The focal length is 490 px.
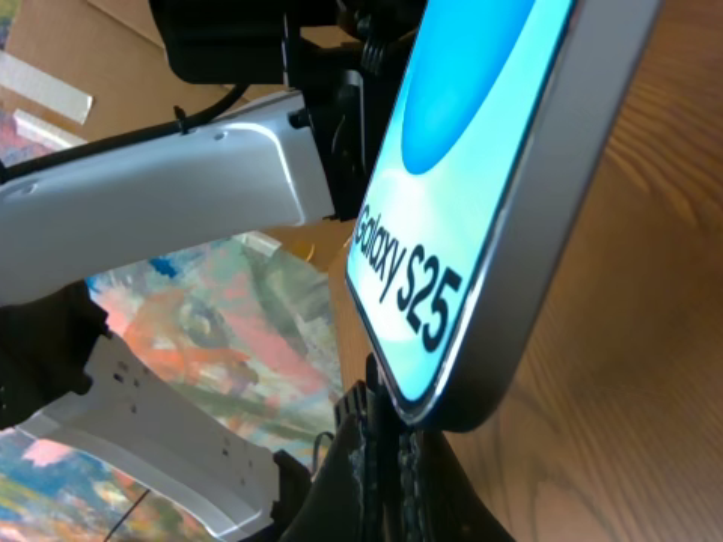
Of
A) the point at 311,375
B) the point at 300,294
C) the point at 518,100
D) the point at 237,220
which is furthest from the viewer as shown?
the point at 311,375

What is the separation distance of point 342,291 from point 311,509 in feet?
2.637

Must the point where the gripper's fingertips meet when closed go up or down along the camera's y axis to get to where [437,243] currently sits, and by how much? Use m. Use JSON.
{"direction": "up", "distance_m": 0.038}

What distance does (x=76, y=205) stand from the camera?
0.226 metres

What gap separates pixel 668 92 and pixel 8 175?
51.5cm

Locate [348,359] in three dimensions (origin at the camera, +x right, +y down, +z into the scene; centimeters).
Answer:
(-1.9, 13.2, 73.6)

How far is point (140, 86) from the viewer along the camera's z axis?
0.757 metres

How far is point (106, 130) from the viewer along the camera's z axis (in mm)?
789

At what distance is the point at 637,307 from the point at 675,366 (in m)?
0.057

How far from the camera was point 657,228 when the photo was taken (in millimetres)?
392

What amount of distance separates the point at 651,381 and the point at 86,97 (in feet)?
2.731

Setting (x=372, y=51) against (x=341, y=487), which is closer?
(x=341, y=487)

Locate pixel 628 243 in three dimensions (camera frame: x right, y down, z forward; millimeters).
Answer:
(228, -24, 409)

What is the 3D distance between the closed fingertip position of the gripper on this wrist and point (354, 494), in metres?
0.029

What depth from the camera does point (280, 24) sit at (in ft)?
0.668

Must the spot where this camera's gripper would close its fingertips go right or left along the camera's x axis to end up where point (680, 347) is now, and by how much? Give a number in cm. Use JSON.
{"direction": "right", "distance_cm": 22.2}

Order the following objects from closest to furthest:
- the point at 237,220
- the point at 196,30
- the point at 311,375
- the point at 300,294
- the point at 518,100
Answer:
the point at 518,100
the point at 196,30
the point at 237,220
the point at 300,294
the point at 311,375

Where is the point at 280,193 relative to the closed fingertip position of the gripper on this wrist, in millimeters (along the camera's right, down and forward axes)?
(-40, -71, 140)

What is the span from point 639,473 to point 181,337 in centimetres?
91.4

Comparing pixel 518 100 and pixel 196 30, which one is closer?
pixel 518 100

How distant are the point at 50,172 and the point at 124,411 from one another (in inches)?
6.36

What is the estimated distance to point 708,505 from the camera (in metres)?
0.284

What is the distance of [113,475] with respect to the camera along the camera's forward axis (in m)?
1.244

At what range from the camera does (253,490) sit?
38.4 centimetres

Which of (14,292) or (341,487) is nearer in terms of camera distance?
(341,487)

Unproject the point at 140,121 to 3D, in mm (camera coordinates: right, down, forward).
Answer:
(-353, -240, 787)

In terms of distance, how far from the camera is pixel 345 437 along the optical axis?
0.084m
